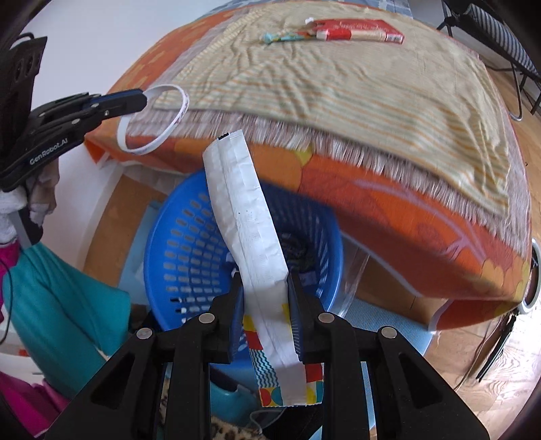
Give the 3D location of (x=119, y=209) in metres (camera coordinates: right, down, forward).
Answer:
(-0.605, -0.066, 0.701)

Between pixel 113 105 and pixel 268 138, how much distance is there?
0.486ft

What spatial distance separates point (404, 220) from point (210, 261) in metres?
0.340

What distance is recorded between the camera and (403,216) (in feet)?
0.458

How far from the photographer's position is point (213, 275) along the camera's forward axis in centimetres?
39.6

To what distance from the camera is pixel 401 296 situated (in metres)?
0.365

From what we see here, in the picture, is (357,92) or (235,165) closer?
(235,165)

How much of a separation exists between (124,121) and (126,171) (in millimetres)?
808

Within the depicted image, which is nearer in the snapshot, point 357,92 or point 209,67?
point 357,92

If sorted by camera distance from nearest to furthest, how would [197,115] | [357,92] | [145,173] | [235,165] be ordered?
1. [235,165]
2. [357,92]
3. [197,115]
4. [145,173]

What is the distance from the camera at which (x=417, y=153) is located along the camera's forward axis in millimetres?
141

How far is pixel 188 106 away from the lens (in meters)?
0.234

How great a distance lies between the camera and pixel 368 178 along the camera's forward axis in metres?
0.154

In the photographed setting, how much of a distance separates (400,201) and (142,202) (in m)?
0.764

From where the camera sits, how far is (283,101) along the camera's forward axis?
0.624ft

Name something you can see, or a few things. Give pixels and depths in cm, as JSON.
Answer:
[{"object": "wrapper", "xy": [247, 220], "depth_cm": 12.1}, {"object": "basket", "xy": [189, 244], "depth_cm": 33.0}]

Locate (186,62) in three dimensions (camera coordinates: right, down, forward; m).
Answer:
(-0.159, -0.323, 0.296)

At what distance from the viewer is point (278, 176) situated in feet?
0.577
